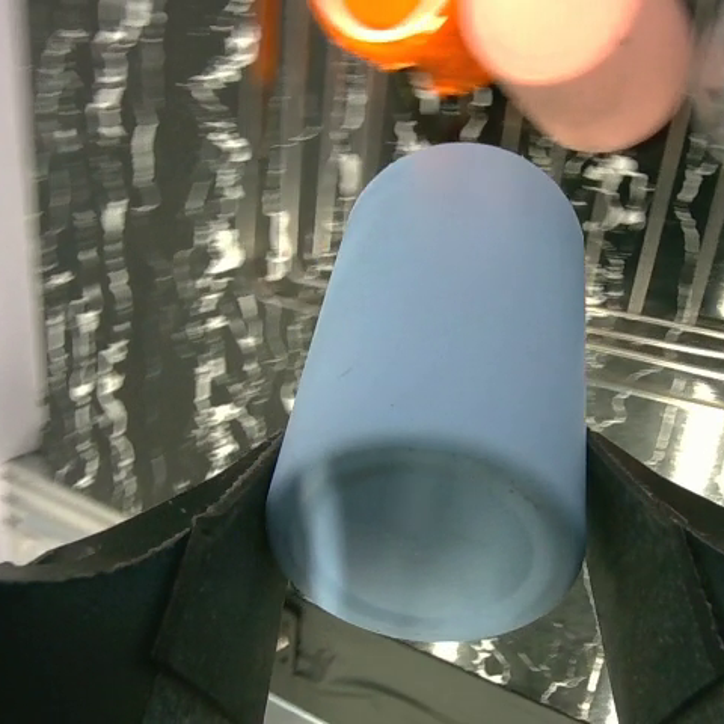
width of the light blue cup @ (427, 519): 58 mm
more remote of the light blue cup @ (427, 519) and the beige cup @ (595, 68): the beige cup
